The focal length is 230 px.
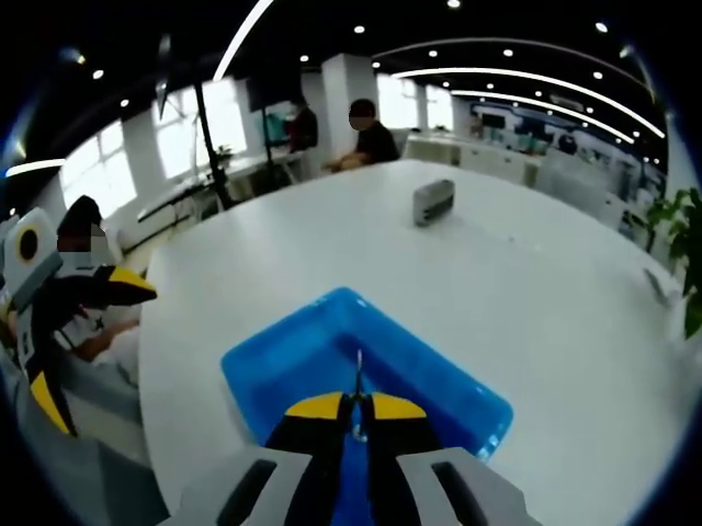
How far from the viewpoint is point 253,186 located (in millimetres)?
2299

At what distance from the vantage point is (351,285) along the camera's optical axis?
0.954 ft

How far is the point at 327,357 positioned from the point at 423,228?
0.30m

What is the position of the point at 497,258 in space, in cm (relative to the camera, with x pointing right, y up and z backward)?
(22.4, 3.4, -31.5)

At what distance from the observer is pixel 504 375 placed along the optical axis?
169mm

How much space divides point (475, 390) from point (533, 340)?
0.14m

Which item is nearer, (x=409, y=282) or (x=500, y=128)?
(x=409, y=282)

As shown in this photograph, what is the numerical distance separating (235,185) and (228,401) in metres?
2.78

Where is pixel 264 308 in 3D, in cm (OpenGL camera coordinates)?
(-10.9, -3.5, -26.8)

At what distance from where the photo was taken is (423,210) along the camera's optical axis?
384 mm

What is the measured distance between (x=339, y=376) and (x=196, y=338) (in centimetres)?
18.5

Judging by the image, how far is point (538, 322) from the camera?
0.21m

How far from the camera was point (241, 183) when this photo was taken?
2296 millimetres

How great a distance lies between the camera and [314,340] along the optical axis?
7.88 inches

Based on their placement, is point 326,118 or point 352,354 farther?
point 326,118

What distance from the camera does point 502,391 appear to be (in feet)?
0.51

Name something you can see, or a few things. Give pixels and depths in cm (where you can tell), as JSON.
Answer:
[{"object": "tweezers", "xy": [358, 384]}, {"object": "container", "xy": [296, 351], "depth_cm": 19.1}]

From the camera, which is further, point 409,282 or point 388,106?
point 388,106
